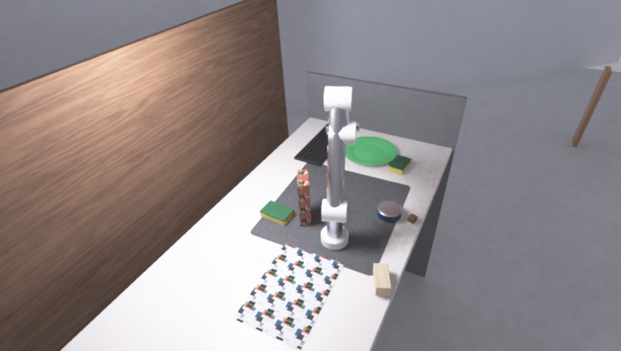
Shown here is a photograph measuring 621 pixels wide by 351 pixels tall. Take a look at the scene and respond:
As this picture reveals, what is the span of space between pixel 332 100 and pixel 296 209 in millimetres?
485

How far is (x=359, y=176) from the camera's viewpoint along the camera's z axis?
148.5 cm

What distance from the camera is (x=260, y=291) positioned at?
1.07 metres

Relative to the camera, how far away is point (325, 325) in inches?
38.48

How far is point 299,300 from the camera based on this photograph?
3.410ft

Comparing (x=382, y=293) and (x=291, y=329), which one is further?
(x=382, y=293)

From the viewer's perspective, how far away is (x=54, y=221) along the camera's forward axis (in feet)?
3.31

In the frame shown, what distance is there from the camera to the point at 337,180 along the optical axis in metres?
1.08

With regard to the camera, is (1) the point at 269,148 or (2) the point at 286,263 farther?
(1) the point at 269,148

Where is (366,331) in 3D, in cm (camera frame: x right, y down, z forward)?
(14.6, 40.9, 96.0)

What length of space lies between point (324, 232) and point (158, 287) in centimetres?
53.3

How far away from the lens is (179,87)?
4.191ft

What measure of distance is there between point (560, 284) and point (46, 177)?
247.9 centimetres

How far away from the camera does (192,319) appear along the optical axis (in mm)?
1009

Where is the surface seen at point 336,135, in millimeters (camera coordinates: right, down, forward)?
(74, -113, 1041)

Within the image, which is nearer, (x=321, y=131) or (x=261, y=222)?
(x=261, y=222)

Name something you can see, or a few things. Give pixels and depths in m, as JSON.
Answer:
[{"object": "box", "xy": [304, 197], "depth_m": 1.192}, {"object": "sponge", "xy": [400, 164], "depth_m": 1.489}, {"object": "plate", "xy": [370, 151], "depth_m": 1.620}, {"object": "block", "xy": [381, 279], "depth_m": 1.042}]

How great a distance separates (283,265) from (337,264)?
0.17 m
